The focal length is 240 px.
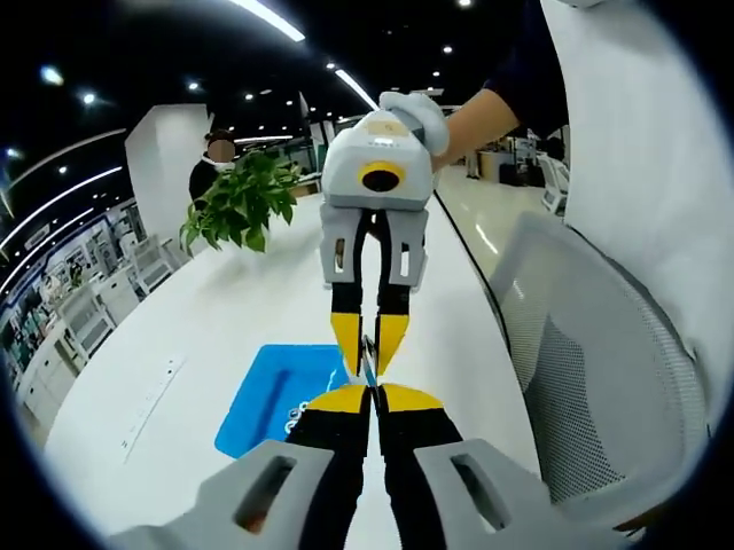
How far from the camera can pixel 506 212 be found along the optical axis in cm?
292.2

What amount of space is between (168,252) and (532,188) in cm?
625.5

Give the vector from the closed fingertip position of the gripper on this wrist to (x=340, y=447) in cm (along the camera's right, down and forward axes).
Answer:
(-1.3, -0.7, -5.7)

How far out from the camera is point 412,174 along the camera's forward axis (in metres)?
0.137

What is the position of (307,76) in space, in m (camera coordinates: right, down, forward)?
(-1.111, -3.456, 3.019)

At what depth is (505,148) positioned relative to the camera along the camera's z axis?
4.380 m

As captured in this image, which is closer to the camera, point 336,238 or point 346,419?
point 346,419

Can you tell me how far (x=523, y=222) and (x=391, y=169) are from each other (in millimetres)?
314

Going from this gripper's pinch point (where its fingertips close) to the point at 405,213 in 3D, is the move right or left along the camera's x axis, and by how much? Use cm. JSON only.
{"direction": "right", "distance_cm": 2.2}

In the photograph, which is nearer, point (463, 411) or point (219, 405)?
point (463, 411)

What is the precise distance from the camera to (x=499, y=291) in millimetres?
389

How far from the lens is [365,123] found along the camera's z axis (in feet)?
0.419

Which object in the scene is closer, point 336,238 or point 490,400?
point 336,238

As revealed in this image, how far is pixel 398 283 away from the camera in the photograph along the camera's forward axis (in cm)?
17.2

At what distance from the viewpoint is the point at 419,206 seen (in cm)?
17.5

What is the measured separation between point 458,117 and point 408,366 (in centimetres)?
32.2

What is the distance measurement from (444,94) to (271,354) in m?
6.131

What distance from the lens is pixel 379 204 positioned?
17.2 centimetres

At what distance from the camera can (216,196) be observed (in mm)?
555

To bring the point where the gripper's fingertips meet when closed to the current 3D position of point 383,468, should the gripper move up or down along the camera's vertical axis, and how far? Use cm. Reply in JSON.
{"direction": "down", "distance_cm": 13.3}

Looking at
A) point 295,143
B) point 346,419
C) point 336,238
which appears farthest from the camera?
point 295,143

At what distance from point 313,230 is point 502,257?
2.287 ft

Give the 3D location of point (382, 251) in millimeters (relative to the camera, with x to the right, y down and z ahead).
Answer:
(8, -19, 189)

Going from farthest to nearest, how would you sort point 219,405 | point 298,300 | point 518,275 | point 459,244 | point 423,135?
point 459,244 → point 298,300 → point 518,275 → point 219,405 → point 423,135

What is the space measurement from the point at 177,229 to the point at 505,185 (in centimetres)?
586.9

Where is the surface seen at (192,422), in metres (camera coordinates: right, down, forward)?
(-0.267, 0.217, 0.233)

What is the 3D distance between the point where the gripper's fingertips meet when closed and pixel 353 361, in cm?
5.0
